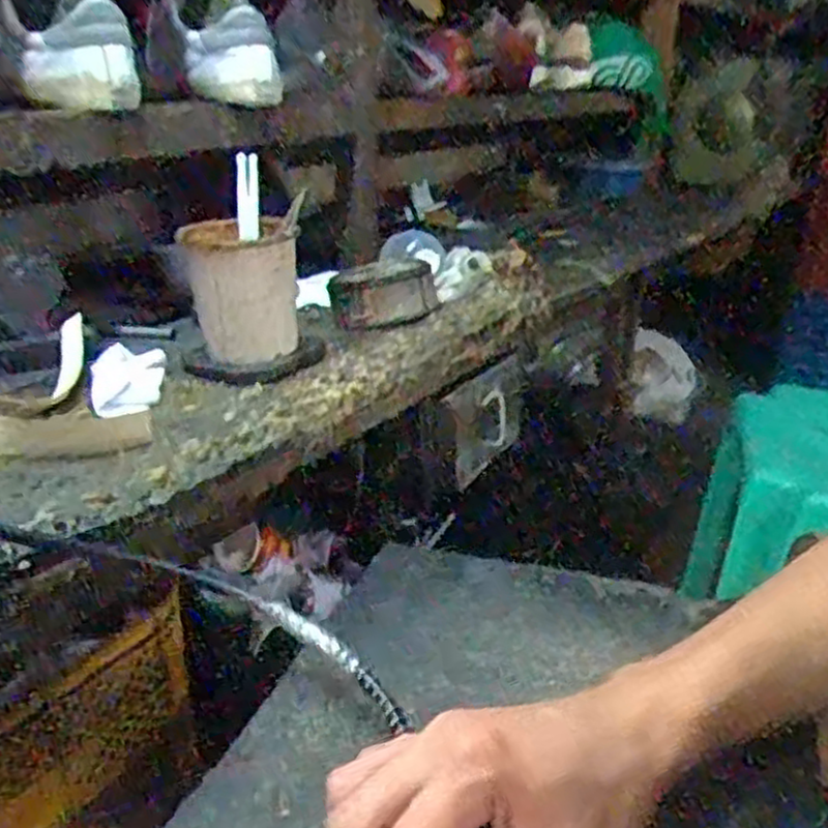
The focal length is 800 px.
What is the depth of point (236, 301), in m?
0.621
